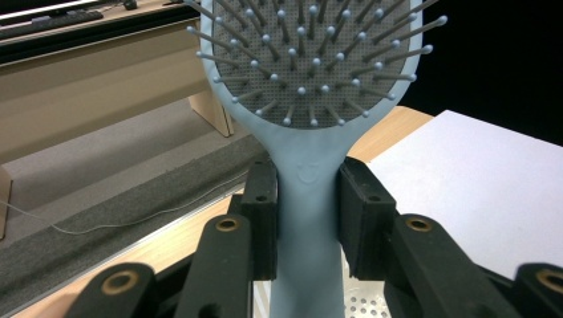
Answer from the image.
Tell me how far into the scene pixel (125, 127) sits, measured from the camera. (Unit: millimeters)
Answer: 2100 millimeters
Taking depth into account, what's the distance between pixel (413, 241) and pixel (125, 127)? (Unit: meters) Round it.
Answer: 2.36 meters
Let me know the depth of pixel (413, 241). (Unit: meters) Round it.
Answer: 0.06 meters
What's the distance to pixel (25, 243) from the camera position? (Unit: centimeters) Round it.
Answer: 130 centimeters
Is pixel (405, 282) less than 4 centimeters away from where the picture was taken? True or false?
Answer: False
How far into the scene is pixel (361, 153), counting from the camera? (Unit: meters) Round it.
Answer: 0.44 meters
